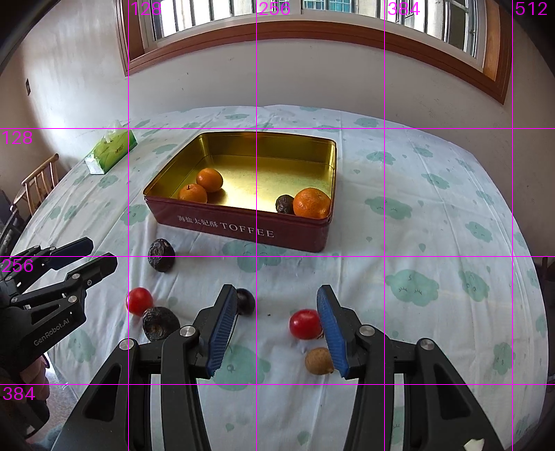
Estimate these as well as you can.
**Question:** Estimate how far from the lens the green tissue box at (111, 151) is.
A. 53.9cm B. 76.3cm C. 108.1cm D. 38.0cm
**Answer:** D

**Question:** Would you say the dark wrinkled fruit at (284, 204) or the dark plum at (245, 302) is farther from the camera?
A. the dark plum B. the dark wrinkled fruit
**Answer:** B

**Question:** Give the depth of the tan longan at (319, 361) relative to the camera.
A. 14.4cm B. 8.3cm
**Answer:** A

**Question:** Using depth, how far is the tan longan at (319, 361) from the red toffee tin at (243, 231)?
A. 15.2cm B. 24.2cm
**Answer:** A

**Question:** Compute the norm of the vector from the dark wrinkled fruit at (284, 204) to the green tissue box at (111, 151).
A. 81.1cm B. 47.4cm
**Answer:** B

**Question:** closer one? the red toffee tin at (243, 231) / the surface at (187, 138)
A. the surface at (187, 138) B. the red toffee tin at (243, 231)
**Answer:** B

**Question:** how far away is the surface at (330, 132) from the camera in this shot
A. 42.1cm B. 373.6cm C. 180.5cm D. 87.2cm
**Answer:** A

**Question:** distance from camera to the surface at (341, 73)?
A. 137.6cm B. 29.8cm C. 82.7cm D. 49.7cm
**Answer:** D

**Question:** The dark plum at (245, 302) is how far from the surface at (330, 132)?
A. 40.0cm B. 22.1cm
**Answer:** A

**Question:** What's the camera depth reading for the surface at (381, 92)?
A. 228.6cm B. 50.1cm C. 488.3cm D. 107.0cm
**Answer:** B

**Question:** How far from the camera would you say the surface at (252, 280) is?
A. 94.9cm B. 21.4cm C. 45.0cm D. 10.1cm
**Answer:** B

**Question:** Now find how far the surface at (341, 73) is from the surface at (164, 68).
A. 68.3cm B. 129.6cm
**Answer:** A

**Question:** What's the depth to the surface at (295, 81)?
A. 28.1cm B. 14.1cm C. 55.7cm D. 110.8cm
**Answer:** C

